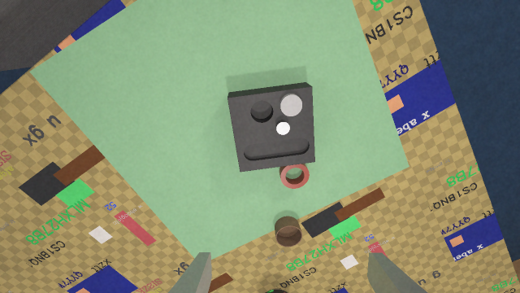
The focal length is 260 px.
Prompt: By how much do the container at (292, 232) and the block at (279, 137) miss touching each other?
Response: 126 mm.

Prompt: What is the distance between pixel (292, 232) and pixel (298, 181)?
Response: 118 mm.

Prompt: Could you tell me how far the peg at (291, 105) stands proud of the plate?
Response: 9 mm.

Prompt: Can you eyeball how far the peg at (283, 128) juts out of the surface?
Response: 11 mm.

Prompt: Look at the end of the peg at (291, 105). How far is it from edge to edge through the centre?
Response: 31 mm.

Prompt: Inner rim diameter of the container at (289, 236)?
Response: 46 mm.

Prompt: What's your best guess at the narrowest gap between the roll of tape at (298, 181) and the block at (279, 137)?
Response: 8 mm.

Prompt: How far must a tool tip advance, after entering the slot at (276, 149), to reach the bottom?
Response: 7 mm.

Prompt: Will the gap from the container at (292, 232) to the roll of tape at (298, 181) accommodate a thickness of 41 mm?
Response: Yes.

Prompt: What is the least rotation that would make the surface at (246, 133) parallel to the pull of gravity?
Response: 90°.

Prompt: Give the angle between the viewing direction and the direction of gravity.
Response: 23°.

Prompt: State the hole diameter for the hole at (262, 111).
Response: 32 mm.

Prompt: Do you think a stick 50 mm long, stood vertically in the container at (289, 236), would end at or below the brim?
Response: No.

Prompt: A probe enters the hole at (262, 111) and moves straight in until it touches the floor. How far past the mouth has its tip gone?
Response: 19 mm.

